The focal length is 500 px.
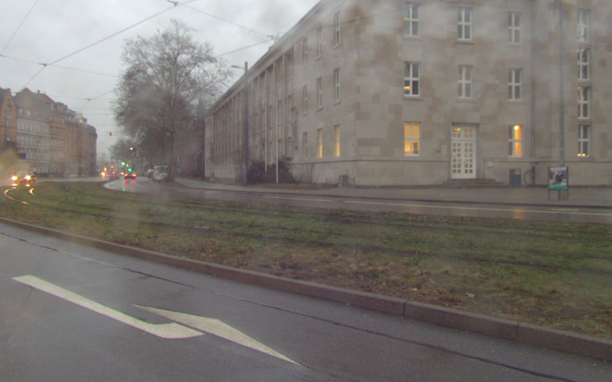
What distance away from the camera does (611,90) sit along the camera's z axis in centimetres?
3291

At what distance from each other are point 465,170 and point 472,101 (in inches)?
165

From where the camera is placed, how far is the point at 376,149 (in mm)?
29659

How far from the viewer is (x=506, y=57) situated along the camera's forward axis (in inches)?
1272

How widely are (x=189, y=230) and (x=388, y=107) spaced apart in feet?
67.1

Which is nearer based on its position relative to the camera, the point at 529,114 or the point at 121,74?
the point at 529,114

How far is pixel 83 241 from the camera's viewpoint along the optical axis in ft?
30.8

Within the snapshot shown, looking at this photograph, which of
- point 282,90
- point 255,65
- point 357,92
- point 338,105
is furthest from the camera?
point 255,65

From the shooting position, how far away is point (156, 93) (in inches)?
2056

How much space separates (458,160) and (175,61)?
32013 mm

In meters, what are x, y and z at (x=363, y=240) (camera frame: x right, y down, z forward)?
(1.08, 0.91, 9.84)

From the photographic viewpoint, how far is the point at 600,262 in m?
7.57

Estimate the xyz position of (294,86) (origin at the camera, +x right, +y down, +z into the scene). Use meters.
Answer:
(-0.96, -8.24, 40.53)

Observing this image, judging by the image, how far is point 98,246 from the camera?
29.8ft

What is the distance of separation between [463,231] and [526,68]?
25.2 m

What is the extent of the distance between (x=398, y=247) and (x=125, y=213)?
10.7 metres

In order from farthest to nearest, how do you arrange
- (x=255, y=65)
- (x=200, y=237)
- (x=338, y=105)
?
(x=255, y=65) > (x=338, y=105) > (x=200, y=237)

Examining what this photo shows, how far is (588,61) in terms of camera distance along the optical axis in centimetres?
3265

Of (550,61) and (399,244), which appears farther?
(550,61)

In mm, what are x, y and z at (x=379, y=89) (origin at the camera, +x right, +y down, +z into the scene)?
(4248, -5770, 29609)

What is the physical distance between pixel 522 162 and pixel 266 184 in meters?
16.8

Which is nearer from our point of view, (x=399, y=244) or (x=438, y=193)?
(x=399, y=244)

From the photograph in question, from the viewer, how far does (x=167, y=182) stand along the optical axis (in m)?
53.4
